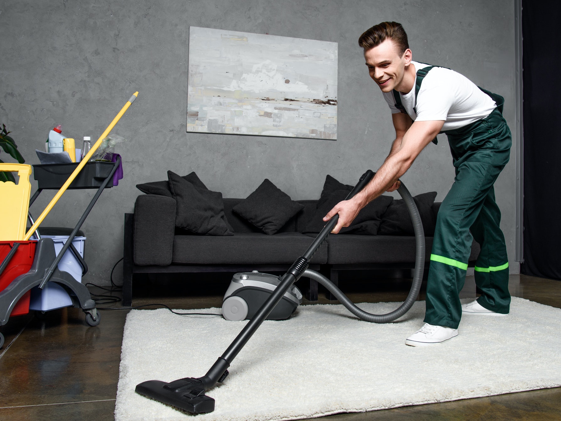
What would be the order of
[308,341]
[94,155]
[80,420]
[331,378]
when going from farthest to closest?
[94,155] → [308,341] → [331,378] → [80,420]

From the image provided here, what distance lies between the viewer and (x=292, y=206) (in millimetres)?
3213

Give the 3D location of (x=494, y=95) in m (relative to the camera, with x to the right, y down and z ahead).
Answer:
(0.94, -0.51, 1.99)

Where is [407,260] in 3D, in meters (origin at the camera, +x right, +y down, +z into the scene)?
(0.80, 0.31, 2.83)

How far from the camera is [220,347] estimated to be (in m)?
1.55

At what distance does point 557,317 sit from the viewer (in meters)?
2.12

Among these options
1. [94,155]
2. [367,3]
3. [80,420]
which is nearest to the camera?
[80,420]

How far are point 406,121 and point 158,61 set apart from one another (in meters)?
2.15

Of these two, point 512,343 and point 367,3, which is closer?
point 512,343

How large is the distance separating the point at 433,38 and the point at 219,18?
1.93m

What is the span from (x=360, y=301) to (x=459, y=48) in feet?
9.14

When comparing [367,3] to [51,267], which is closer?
[51,267]

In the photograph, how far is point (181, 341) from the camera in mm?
1613

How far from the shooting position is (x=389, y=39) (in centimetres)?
163

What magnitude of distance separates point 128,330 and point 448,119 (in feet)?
5.06

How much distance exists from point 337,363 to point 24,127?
9.39 ft

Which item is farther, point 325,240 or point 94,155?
point 325,240

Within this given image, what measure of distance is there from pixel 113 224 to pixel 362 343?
2287mm

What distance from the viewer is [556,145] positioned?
12.6 ft

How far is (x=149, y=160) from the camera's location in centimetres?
336

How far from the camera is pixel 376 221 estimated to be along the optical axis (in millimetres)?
3100

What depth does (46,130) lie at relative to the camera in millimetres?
3196

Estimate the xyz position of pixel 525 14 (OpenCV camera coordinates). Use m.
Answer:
(2.27, -1.82, 4.20)
